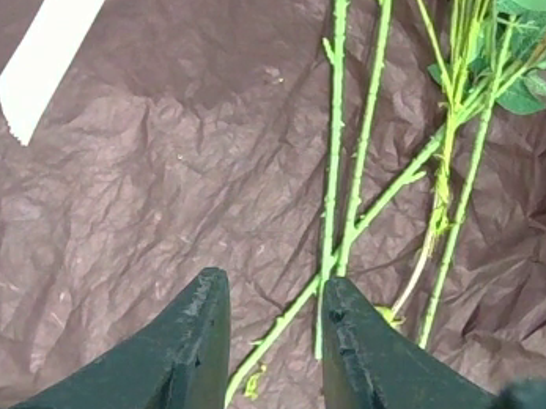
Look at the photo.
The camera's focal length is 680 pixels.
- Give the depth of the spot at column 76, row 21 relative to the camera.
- about 330 millimeters
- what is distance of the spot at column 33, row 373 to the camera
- about 344 millimeters
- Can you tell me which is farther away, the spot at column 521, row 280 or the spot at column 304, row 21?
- the spot at column 521, row 280
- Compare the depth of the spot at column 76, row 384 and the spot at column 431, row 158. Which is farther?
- the spot at column 431, row 158
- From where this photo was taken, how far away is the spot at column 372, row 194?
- about 413 millimeters
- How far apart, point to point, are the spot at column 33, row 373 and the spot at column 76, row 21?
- about 176 millimeters
